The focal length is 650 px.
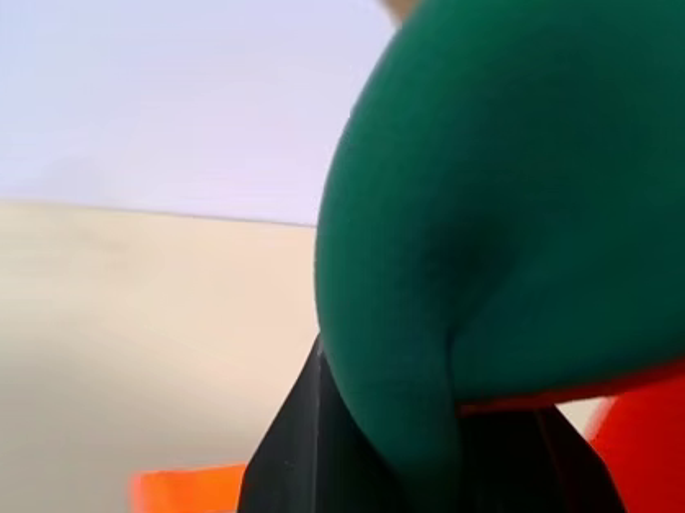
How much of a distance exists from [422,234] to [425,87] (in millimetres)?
13

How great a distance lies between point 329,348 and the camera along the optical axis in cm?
6.0

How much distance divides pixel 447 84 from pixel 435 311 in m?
0.020

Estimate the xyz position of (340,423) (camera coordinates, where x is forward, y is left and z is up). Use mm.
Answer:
(62, 0, -16)

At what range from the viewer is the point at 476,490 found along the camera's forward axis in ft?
0.197

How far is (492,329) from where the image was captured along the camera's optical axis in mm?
59

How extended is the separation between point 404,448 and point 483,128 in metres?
0.030

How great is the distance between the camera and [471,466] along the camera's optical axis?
0.061 meters

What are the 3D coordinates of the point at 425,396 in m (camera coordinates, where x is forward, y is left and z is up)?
(0.057, -0.008, -0.013)

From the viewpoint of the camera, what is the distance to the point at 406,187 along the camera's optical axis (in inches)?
2.20

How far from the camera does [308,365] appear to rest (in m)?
0.072

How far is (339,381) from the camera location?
6.0 centimetres

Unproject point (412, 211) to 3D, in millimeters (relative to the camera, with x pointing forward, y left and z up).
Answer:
(56, -6, 4)

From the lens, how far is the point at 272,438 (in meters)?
0.065

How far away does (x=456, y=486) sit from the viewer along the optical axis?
0.062 metres
